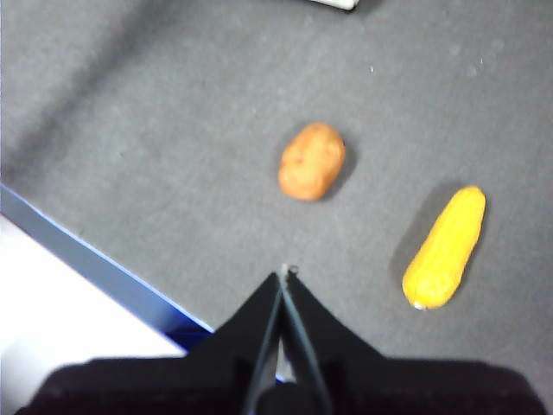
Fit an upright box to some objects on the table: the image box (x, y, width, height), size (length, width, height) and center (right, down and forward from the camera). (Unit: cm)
1. brown potato: [278, 123, 68, 78], [8.4, 5.7, 5.6], [4.1, -4.2, 42.8] cm

